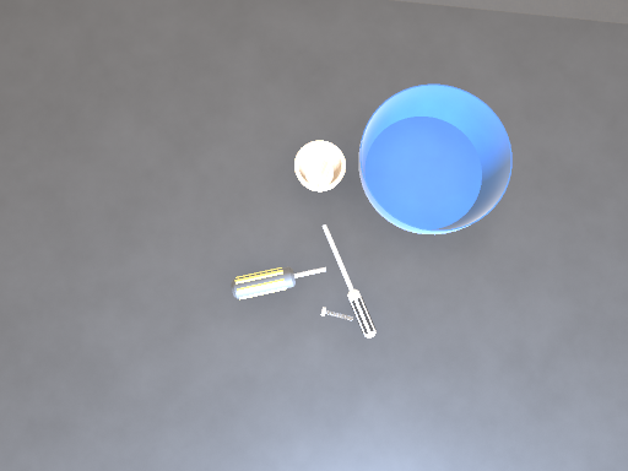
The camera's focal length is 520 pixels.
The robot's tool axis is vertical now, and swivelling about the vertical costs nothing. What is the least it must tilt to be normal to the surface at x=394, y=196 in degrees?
0
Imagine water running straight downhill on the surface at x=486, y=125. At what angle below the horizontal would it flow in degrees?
84
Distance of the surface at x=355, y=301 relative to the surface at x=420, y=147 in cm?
18
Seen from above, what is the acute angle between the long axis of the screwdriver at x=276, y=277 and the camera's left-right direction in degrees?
12
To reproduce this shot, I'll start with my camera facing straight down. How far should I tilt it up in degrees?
9
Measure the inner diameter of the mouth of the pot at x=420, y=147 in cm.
14
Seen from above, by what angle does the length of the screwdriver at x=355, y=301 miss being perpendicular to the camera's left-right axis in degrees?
26
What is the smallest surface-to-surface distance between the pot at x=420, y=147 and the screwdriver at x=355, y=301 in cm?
5
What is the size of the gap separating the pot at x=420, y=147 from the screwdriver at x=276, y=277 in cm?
8
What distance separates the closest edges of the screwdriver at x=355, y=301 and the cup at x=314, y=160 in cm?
3
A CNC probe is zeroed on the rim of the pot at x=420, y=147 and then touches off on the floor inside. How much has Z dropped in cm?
6
